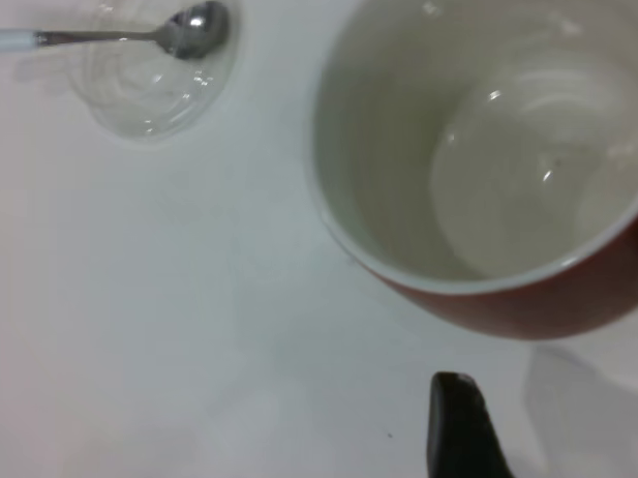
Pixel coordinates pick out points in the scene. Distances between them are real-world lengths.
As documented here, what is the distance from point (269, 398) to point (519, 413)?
0.260 feet

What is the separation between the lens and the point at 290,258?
20.8cm

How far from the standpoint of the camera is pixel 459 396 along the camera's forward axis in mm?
112

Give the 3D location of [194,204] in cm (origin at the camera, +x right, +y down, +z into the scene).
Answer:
(-4.6, -1.3, 23.1)

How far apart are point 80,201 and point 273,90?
0.327 feet

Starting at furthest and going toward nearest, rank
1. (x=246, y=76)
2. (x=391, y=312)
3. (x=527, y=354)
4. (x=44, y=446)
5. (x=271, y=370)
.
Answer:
(x=44, y=446)
(x=246, y=76)
(x=271, y=370)
(x=391, y=312)
(x=527, y=354)

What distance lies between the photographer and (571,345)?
0.160 meters

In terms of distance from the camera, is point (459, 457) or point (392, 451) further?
point (392, 451)

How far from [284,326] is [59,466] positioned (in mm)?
112

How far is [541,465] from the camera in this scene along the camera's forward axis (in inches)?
6.23

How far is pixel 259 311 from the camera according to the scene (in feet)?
0.693

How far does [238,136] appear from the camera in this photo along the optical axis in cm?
22.5

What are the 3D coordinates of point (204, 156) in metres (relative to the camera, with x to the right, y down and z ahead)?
(-0.042, -0.030, 0.231)

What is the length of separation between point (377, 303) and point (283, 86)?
8.3cm

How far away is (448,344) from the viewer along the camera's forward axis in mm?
175

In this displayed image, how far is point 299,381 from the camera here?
7.84 inches

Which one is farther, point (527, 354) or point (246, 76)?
point (246, 76)

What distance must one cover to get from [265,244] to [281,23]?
7.7 centimetres

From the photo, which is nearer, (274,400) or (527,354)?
(527,354)

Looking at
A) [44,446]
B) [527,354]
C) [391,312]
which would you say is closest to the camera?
[527,354]

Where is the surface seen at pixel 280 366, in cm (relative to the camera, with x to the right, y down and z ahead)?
(-1.2, 4.1, 20.2)

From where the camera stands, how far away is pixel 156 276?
0.235m

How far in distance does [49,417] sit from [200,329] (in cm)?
8.2
